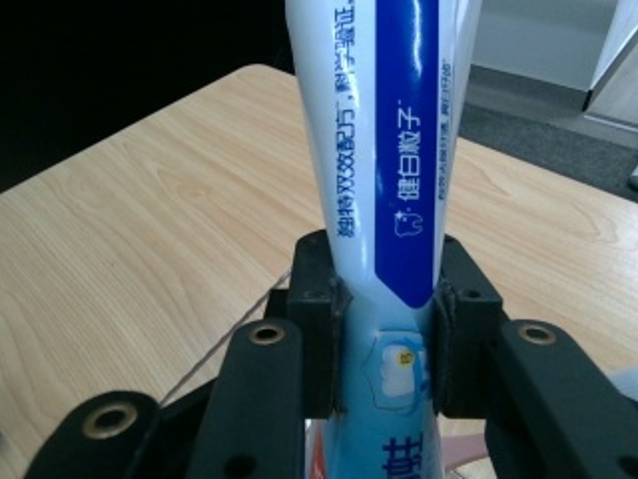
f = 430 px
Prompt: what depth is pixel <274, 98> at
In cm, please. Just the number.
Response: 48.9

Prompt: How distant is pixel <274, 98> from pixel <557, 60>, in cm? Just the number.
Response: 124.9

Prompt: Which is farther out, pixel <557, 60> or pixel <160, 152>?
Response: pixel <557, 60>

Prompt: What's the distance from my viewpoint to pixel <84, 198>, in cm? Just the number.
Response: 40.9

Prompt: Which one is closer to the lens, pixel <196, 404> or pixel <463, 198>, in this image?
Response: pixel <196, 404>

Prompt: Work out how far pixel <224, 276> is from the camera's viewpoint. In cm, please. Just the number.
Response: 32.0

